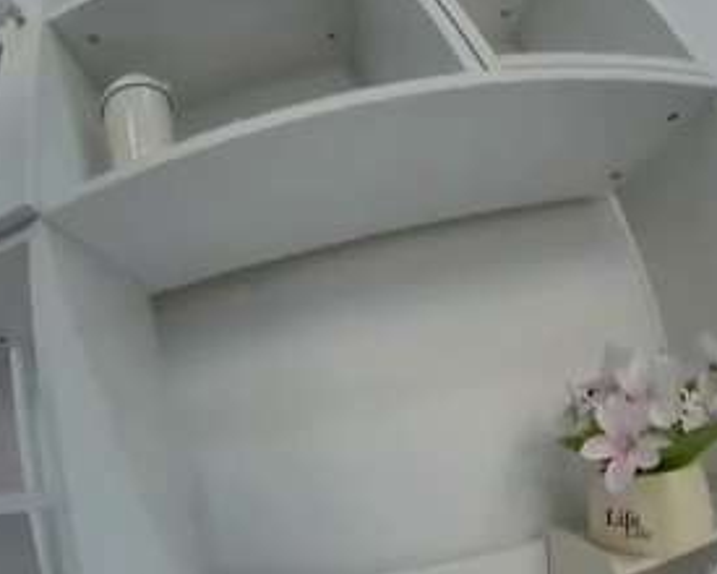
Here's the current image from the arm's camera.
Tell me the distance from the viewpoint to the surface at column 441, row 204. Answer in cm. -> 51.1 cm
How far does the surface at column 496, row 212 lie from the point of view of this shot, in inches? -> 22.9 in
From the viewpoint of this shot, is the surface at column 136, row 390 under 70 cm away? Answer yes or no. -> Yes
